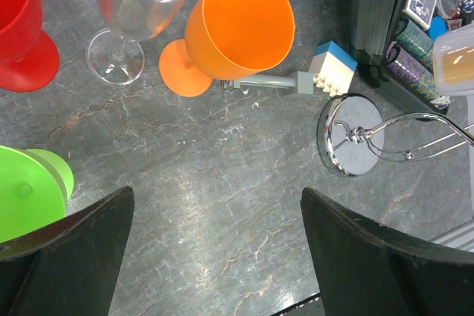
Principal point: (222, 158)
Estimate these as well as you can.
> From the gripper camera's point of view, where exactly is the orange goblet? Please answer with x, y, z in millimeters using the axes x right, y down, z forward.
[18, -127, 285]
